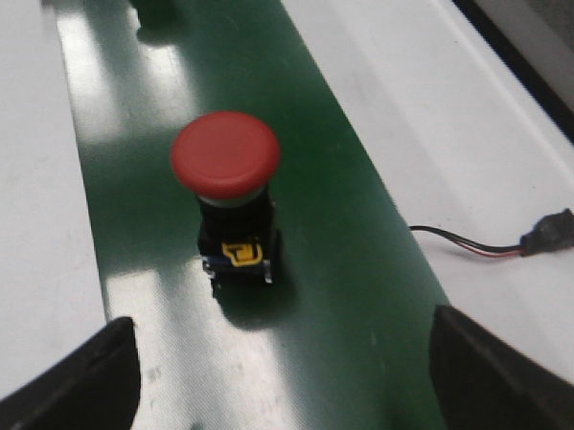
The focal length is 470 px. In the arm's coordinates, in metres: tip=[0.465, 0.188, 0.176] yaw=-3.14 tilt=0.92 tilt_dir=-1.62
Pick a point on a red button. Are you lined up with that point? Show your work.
Red button: pixel (224, 155)
Where the gripper would land if it went straight down: (279, 412)
Gap right in the picture ≈ -0.018 m
Gap up in the picture ≈ 0.046 m
Picture right, in the arm's axes = (cos(yaw), sin(yaw)) = (cos(-3.14), sin(-3.14)) = (-1.000, -0.002)
Picture up, in the arm's axes = (-sin(yaw), cos(yaw)) = (0.002, -1.000)
Move = gap right · picture right + gap up · picture up = -0.018 · (-1.000, -0.002) + 0.046 · (0.002, -1.000) = (0.018, -0.046) m
Goal = tip + move = (0.465, 0.188) + (0.018, -0.046) = (0.483, 0.142) m
Length of the move = √(0.018² + (-0.046)²) = 0.049 m
Lined up (within 0.02 m)? 0.049 ≥ 0.02, so no
